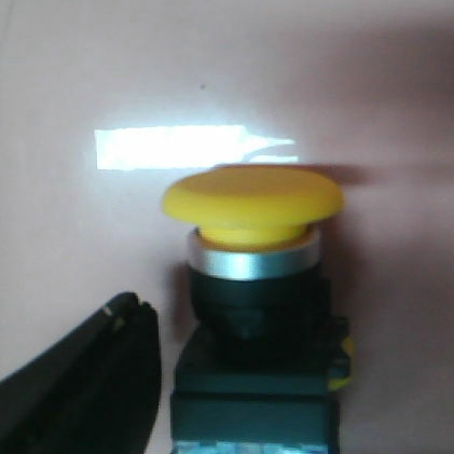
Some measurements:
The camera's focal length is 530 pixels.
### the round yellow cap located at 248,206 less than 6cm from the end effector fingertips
yes

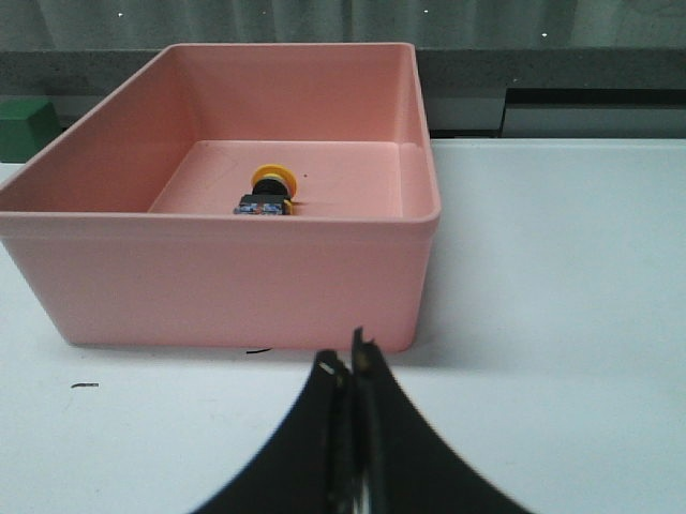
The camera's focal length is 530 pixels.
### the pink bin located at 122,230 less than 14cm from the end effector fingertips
no

